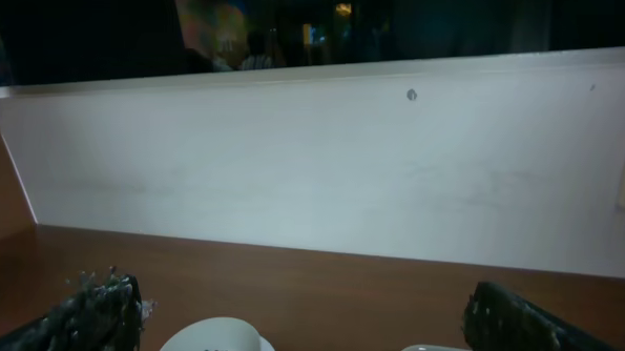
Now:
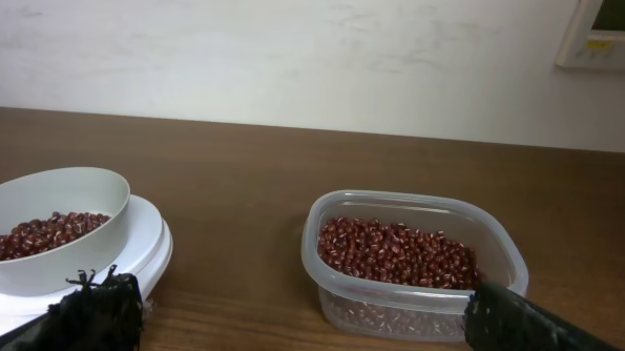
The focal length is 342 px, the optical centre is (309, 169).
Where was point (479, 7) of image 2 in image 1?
[532, 161]
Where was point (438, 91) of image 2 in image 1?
[503, 227]
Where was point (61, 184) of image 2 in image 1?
[215, 327]
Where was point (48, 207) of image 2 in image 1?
[204, 345]
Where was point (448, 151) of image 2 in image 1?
[519, 284]
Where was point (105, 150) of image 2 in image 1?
[226, 278]
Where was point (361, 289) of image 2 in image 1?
out of view
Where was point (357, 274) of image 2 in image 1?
out of view
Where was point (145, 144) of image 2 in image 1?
[255, 272]
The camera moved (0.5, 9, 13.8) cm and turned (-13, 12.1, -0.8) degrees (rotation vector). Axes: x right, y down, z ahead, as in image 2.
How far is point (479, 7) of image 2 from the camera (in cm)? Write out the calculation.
Match in image 1: (532, 161)
Lens distortion: small
With the camera's turn undone = (532, 161) rotated by (13, -12.1, 0.8) degrees = (445, 89)
Disparity in y = 89 - 7 = 82 px
Pixels from centre = 89 - 169 = -80 px
Depth = (focal length × move down - pixels from centre × move ahead) / disparity = (342 × 9 - (-80) × 13.8) / 82 = (3078 - (-1104)) / 82 = 4182 / 82 = 51.0 cm
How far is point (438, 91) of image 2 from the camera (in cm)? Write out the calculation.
Match in image 1: (503, 227)
Lens distortion: small
With the camera's turn undone = (503, 227) rotated by (13, -12.1, 0.8) degrees = (415, 149)
Disparity in y = 149 - 91 = 58 px
Pixels from centre = 149 - 169 = -20 px
Depth = (focal length × move down - pixels from centre × move ahead) / disparity = (342 × 9 - (-20) × 13.8) / 58 = (3078 - (-276)) / 58 = 3354 / 58 = 57.8 cm
